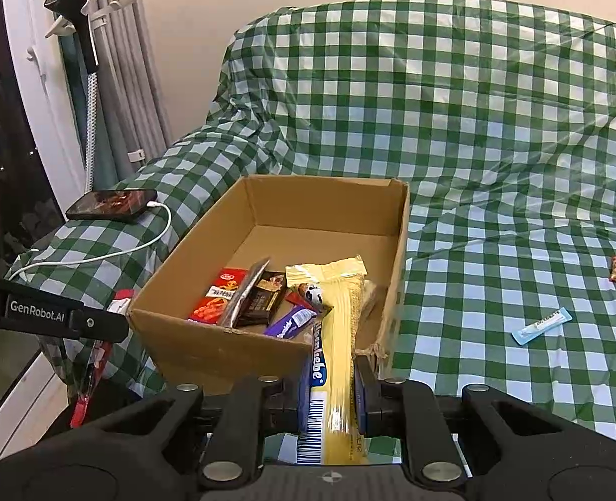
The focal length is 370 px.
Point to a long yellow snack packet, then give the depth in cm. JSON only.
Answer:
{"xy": [336, 316], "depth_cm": 14.4}

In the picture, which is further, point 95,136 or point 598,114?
point 95,136

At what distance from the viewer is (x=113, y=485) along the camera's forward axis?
46 mm

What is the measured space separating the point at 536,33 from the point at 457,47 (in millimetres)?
181

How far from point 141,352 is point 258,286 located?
0.191m

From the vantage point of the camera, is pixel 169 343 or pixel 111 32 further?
pixel 111 32

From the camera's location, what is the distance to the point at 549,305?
0.461m

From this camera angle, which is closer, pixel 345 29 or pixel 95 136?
pixel 345 29

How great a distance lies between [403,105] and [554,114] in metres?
0.326

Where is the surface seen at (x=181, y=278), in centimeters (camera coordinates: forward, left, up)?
(47.4, 16.7, -3.5)

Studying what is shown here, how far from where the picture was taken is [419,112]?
0.719 meters

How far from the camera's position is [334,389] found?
116mm

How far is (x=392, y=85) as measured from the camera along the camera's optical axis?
2.365 feet

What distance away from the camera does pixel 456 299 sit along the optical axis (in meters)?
0.506

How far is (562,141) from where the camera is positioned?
612 millimetres

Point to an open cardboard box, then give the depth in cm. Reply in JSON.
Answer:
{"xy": [177, 285], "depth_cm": 46.5}

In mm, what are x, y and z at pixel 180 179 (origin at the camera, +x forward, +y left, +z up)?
(615, 221, 125)

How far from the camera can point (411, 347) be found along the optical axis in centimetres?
44.8

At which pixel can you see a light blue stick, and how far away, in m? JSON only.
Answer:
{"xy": [541, 327], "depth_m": 0.427}

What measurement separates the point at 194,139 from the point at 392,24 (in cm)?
48.4
